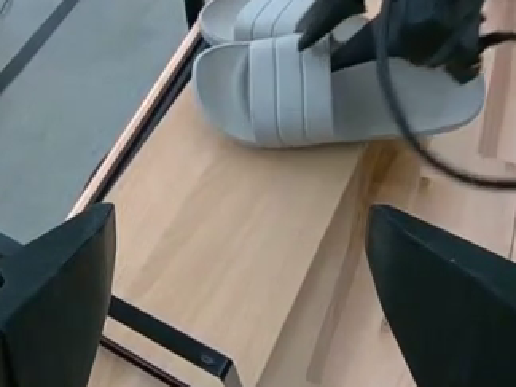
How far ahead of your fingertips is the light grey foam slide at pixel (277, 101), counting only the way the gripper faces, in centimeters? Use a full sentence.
To be level with the light grey foam slide at pixel (277, 101), the gripper must still advance 35.3 cm.

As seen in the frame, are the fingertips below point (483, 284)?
No.

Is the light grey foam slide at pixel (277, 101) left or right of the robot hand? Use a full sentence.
Relative to the gripper, the light grey foam slide at pixel (277, 101) is on the right.

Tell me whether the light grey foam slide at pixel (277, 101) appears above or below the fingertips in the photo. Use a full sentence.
The light grey foam slide at pixel (277, 101) appears above the fingertips in the photo.

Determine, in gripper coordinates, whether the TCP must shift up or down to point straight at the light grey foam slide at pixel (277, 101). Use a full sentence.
In gripper coordinates, the vertical direction toward the light grey foam slide at pixel (277, 101) is down.

